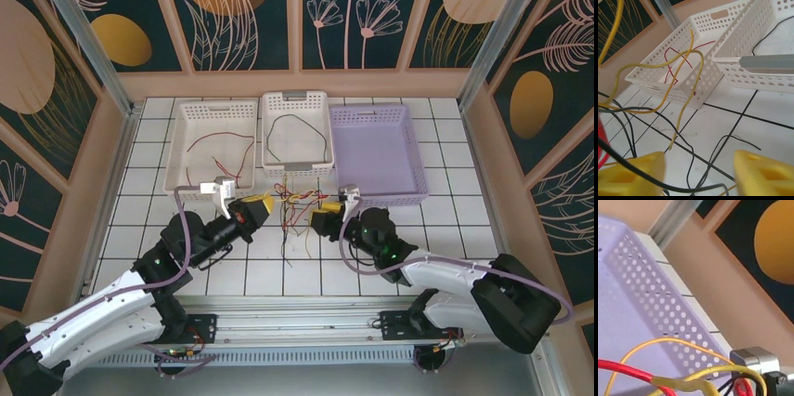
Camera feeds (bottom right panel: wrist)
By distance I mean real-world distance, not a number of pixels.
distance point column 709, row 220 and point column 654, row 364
Approx. 43.3 centimeters.
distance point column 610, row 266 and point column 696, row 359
Approx. 23.1 centimeters.
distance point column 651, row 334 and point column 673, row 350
Approx. 4.5 centimeters.
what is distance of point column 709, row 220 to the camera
Approx. 91.6 centimeters.
